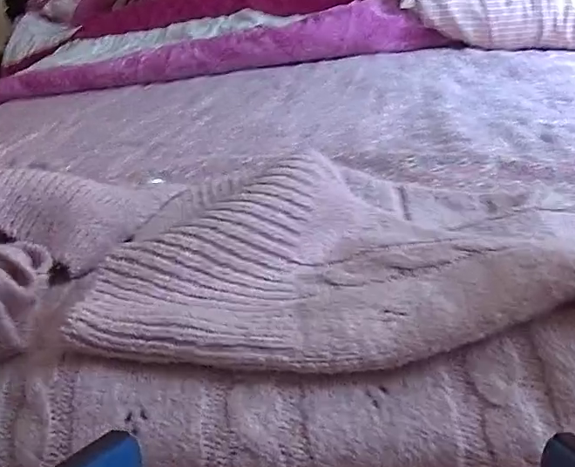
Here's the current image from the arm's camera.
At which pixel can you see the pale pink textured bedspread, and how far away, in centimetres?
=> <516, 135>, 55.3 centimetres
how far is the surface at <167, 97> from the surface at <155, 284> in real life
Measure in centimetres.
=> About 85.9 centimetres
Find the real distance, not the image one, between the magenta-and-white striped quilt at <209, 13> and the surface at <332, 125>. Measure in centimetres.
=> About 111.4 centimetres
I'd like the distance from the camera to the surface at <503, 294>. Measure in centimetres.
=> About 19.6 centimetres
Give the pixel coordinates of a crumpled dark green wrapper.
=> This image doesn't seem to have a crumpled dark green wrapper in it.
